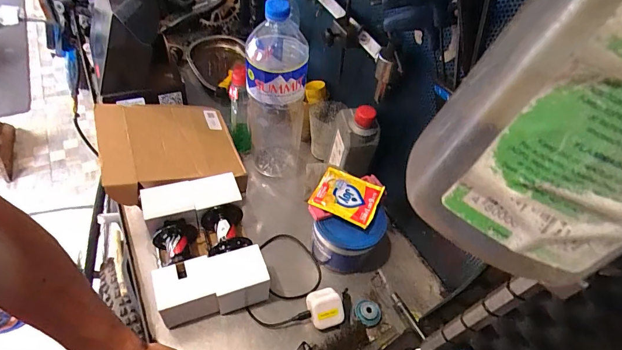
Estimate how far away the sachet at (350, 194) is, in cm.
52.8
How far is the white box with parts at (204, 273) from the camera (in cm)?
53.0
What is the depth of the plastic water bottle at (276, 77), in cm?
57.1
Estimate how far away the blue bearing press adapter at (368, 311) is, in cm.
50.9
